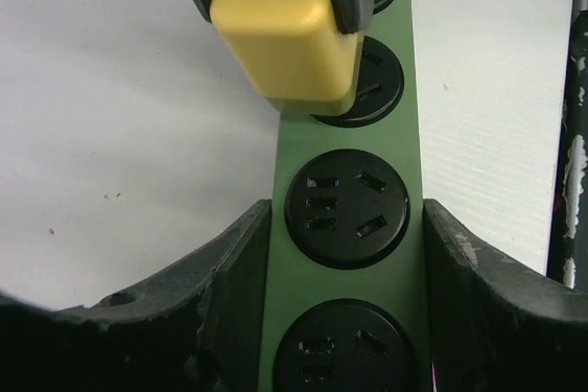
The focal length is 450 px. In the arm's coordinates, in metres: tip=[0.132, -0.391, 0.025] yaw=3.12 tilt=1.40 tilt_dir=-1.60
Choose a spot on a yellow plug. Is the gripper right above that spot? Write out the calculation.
Yellow plug: at (272, 16)
Going straight down, the gripper lands at: (348, 209)
Offset right in the image ~ -0.019 m
Offset up in the image ~ 0.011 m
Image right, in the arm's axes = (cos(yaw), sin(yaw)) = (cos(3.12), sin(3.12)) = (-1.000, 0.022)
Image up, in the arm's axes = (-sin(yaw), cos(yaw)) = (-0.022, -1.000)
Move = offset right * image right + offset up * image up = -0.019 * (-1.000, 0.022) + 0.011 * (-0.022, -1.000) = (0.019, -0.011) m
New position = tip + move = (0.132, -0.391) + (0.019, -0.011) = (0.151, -0.402) m
Length of the move = sqrt(0.019**2 + (-0.011)**2) = 0.022 m
Lined up (within 0.02 m)? 0.022 >= 0.02, so no
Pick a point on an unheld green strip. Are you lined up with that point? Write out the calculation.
Unheld green strip: at (306, 284)
Going straight down, the gripper lands at: (348, 209)
Offset right in the image ~ -0.012 m
Offset up in the image ~ -0.027 m
Image right, in the arm's axes = (cos(yaw), sin(yaw)) = (cos(3.12), sin(3.12)) = (-1.000, 0.022)
Image up, in the arm's axes = (-sin(yaw), cos(yaw)) = (-0.022, -1.000)
Move = offset right * image right + offset up * image up = -0.012 * (-1.000, 0.022) + (-0.027) * (-0.022, -1.000) = (0.013, 0.027) m
New position = tip + move = (0.132, -0.391) + (0.013, 0.027) = (0.145, -0.364) m
Length of the move = sqrt(0.013**2 + 0.027**2) = 0.030 m
Lined up (within 0.02 m)? 0.030 >= 0.02, so no
